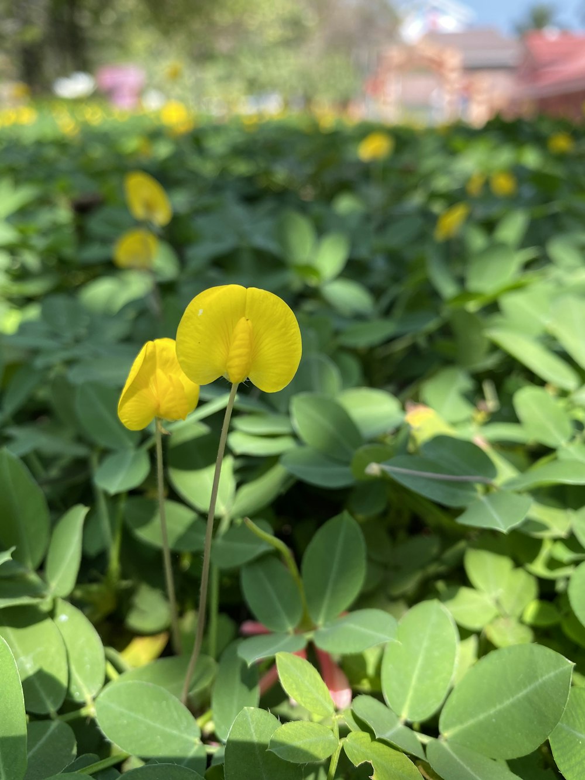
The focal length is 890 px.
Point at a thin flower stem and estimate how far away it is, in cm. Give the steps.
Pixel: (209, 546)
Opposite edges: (186, 703), (235, 382)
Apparent span = √((235 − 186)² + (703 − 382)²) = 325 px
True span ≈ 5.2 cm
Depth = focal length × true span / apparent span = 890 × 5.2 / 325 = 14.2 cm
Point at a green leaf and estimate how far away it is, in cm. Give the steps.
Pixel: (508, 700)
Opposite edges: (448, 739), (568, 662)
Apparent span = √((568 − 448)² + (739 − 662)²) = 143 px
True span ≈ 2.3 cm
Depth = focal length × true span / apparent span = 890 × 2.3 / 143 = 14.3 cm
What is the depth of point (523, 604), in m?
0.169
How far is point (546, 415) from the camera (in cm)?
18.4
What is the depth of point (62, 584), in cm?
16.2
